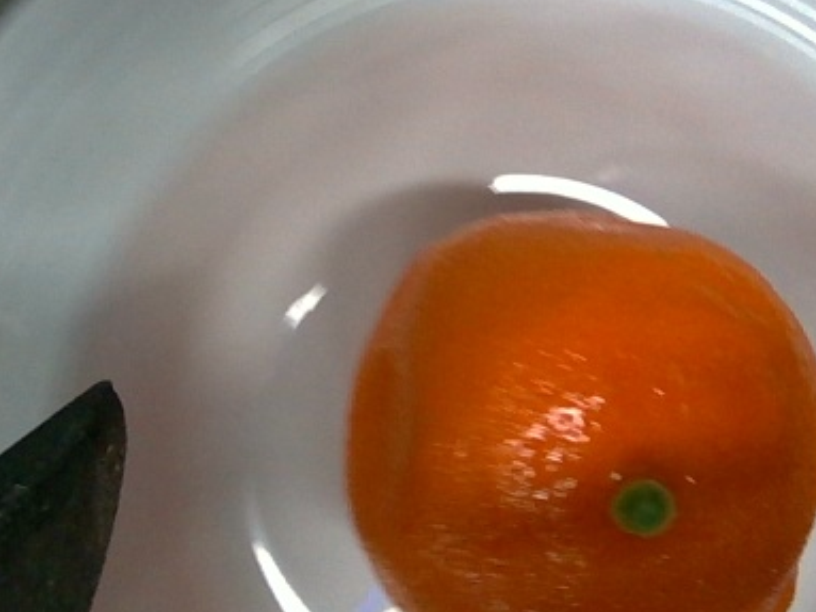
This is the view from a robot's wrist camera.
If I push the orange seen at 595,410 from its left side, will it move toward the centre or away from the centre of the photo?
Away from the centre

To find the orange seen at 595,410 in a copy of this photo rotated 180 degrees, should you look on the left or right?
Left

